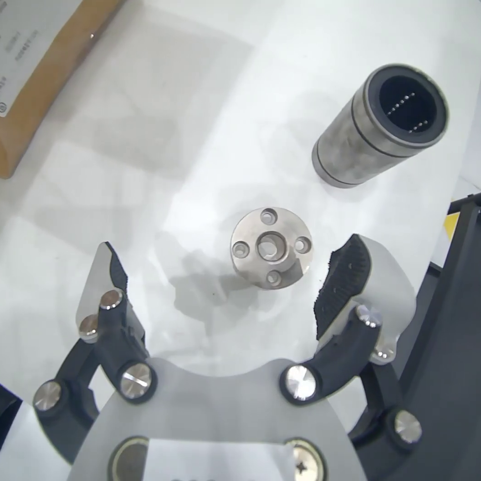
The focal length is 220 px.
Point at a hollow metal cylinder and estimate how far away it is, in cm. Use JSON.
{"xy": [396, 115], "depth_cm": 13.2}
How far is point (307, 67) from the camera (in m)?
0.187
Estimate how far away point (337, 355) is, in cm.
6.6
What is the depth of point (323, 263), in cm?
16.7
